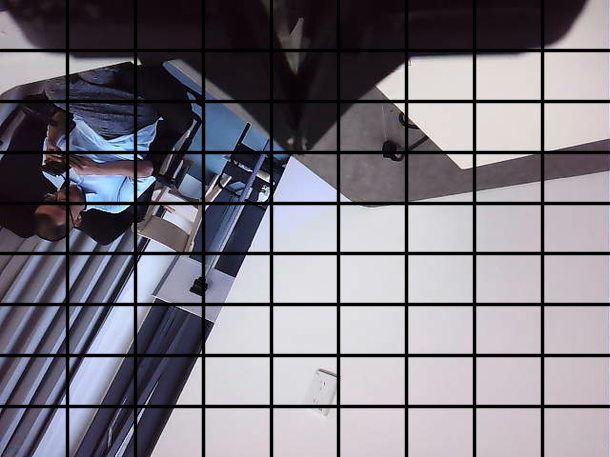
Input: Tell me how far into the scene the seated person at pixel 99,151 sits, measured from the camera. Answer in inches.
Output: 73.3 inches
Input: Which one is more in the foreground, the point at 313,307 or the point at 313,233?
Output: the point at 313,307
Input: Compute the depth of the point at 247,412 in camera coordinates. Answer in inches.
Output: 44.7 inches
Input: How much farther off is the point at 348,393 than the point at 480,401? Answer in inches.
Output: 8.7 inches
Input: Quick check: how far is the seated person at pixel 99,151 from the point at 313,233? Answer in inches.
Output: 42.3 inches
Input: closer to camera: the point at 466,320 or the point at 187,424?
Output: the point at 466,320
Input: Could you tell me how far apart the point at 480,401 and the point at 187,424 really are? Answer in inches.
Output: 37.2 inches
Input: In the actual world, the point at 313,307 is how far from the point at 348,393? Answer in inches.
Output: 11.6 inches
